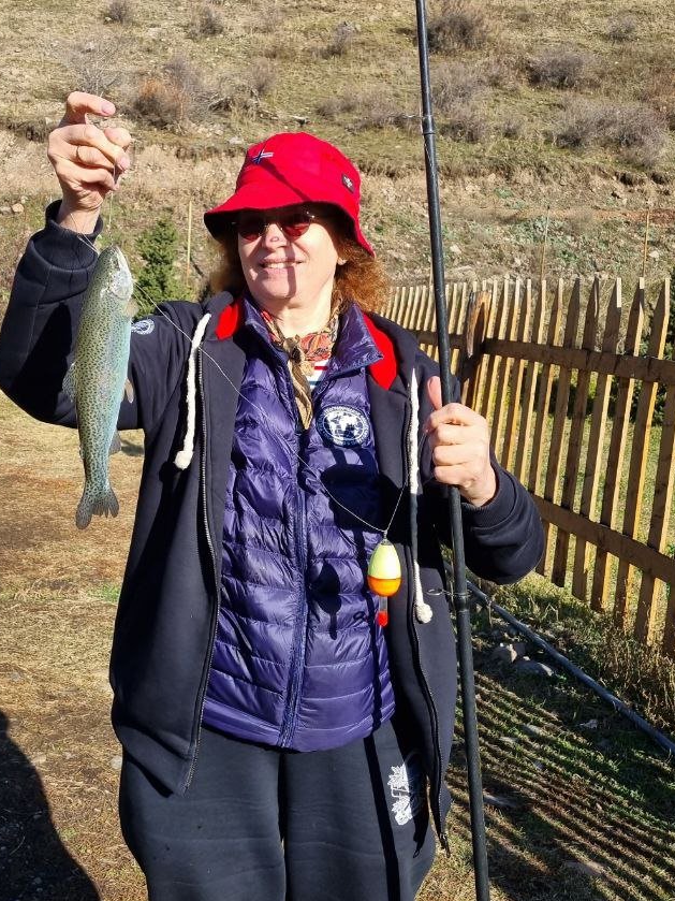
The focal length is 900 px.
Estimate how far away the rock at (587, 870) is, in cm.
328.3
